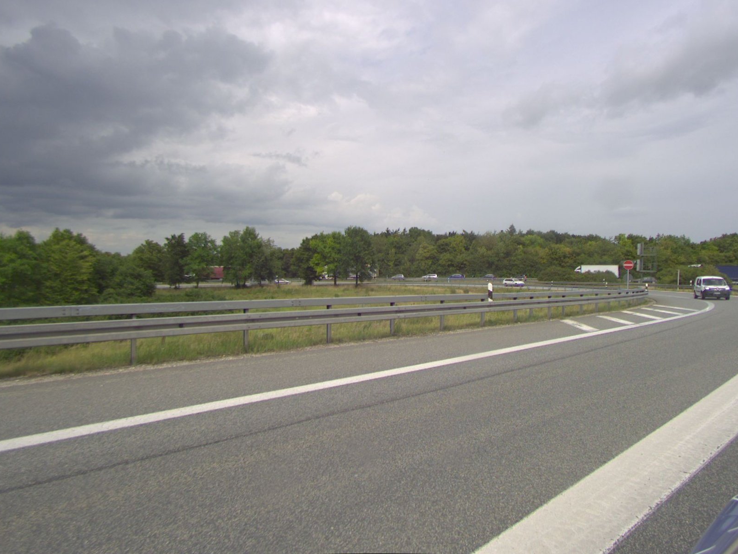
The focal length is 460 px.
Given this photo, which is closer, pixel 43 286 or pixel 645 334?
pixel 645 334

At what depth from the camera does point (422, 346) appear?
9503mm

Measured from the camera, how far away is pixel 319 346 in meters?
9.62

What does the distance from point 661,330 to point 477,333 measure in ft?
18.7

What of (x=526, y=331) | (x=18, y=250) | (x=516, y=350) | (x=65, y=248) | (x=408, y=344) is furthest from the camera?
(x=65, y=248)

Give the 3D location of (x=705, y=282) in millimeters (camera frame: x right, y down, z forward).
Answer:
(26355, 441, 35119)

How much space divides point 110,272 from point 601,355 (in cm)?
6167

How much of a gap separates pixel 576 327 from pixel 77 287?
48.6m

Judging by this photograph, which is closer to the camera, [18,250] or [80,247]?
[18,250]

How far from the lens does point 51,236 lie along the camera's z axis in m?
51.1

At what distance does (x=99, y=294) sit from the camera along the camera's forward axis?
5404cm

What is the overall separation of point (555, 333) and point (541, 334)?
24.3 inches

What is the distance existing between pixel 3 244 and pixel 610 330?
53.3m

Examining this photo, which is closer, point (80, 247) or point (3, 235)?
point (3, 235)

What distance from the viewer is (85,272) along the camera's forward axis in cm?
4719

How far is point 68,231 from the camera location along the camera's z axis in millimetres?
51796

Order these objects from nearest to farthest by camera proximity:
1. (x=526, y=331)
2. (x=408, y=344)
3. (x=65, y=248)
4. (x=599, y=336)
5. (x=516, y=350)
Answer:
1. (x=516, y=350)
2. (x=408, y=344)
3. (x=599, y=336)
4. (x=526, y=331)
5. (x=65, y=248)

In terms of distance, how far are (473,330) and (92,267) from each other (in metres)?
52.7

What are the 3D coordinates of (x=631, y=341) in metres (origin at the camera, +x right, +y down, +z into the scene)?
(5.91, 1.40, 10.16)

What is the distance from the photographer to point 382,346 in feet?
30.7

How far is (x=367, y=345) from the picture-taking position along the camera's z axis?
374 inches

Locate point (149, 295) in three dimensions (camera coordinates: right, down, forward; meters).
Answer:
(-28.20, 2.30, 60.00)

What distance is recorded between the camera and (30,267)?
46590 mm
